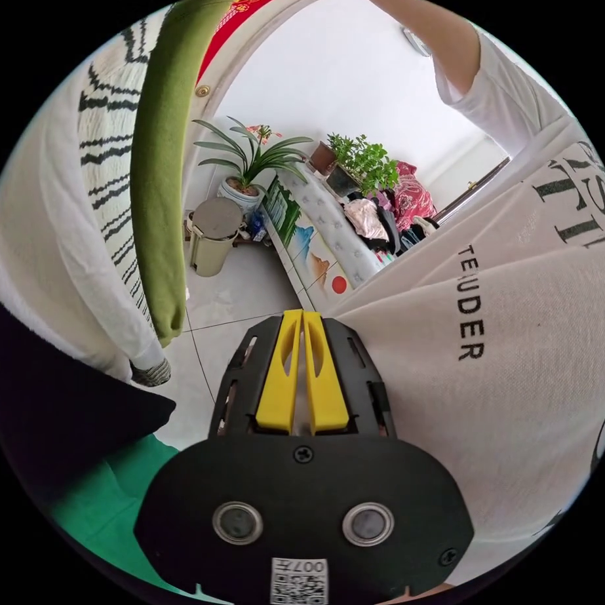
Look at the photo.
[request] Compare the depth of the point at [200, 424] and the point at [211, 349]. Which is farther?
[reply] The point at [211, 349].
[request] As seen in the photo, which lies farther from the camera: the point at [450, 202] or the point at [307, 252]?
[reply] The point at [450, 202].
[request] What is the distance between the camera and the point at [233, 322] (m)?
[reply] About 1.24 m.
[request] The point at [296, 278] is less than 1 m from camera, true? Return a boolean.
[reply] False
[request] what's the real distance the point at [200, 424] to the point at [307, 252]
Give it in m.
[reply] About 1.26 m.
